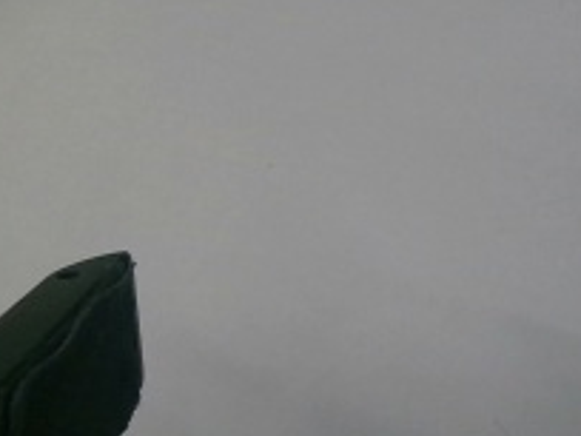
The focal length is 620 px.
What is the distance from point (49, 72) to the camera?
0.255 meters

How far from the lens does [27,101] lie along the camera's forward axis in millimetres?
242

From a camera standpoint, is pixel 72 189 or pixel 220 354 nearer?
pixel 220 354

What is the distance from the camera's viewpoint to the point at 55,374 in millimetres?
71

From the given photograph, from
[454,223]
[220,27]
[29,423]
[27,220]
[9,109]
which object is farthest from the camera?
[220,27]

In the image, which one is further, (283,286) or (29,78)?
(29,78)

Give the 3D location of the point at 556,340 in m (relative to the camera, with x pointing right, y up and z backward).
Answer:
(0.061, -0.028, -0.137)

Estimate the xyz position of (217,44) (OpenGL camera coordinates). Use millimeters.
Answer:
(-29, 70, -255)

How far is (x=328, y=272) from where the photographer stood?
0.530 feet

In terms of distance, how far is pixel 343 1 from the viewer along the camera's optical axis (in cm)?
27.0

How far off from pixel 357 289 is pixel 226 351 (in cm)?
3.6

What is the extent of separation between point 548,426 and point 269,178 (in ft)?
0.348

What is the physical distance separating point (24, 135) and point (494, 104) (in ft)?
0.534

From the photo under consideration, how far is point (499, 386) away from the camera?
0.431 feet

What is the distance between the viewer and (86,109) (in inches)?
9.15

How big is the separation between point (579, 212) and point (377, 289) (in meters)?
0.061

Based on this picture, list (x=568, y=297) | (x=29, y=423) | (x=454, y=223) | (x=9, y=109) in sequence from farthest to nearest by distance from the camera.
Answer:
(x=9, y=109) → (x=454, y=223) → (x=568, y=297) → (x=29, y=423)

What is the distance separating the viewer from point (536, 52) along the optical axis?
0.223 meters

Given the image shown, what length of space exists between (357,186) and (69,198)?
89 millimetres

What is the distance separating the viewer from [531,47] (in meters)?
0.227

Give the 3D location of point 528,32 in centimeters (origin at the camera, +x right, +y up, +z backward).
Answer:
(9.1, 7.1, -23.3)

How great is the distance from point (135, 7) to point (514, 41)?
0.548 feet

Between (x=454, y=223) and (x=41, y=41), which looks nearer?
(x=454, y=223)
